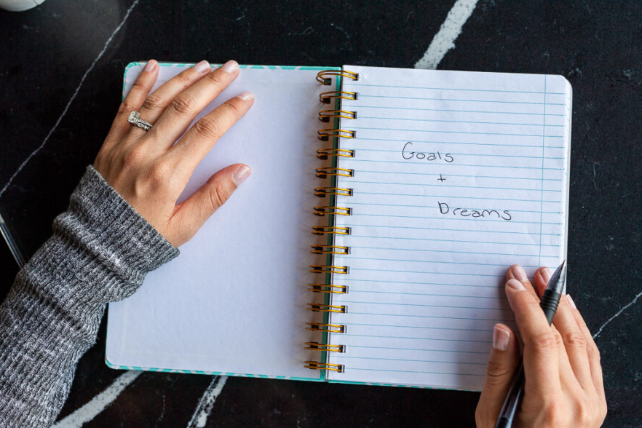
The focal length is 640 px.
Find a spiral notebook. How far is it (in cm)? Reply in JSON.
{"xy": [359, 227], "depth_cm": 44.7}
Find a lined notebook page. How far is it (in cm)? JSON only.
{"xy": [443, 215], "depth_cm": 44.6}
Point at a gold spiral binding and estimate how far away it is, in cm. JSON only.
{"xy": [331, 213], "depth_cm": 44.8}
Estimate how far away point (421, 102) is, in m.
0.449
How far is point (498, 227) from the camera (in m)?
0.443
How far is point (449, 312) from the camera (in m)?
0.445
